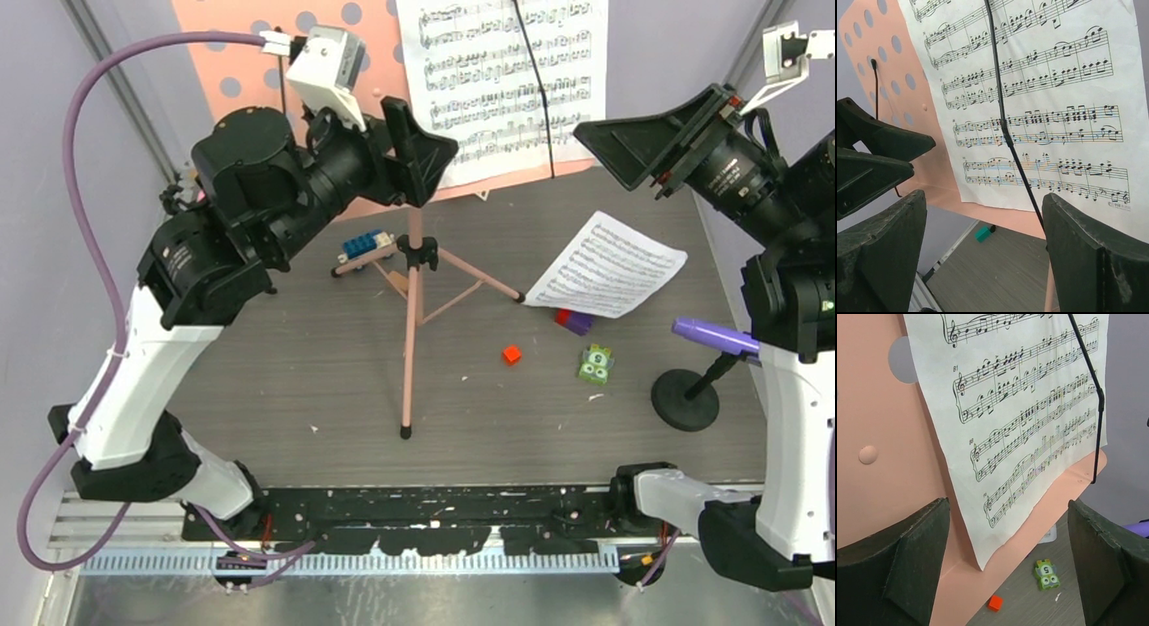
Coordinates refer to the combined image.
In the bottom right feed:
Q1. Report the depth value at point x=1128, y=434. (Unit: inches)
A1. about 28.4in

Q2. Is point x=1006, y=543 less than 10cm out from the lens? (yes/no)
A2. no

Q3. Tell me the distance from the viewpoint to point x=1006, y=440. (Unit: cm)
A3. about 19.3cm

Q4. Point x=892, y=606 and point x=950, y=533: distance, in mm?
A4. about 100mm

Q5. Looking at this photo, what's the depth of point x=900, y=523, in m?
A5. about 0.109m

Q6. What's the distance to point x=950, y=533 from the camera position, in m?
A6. about 0.181m

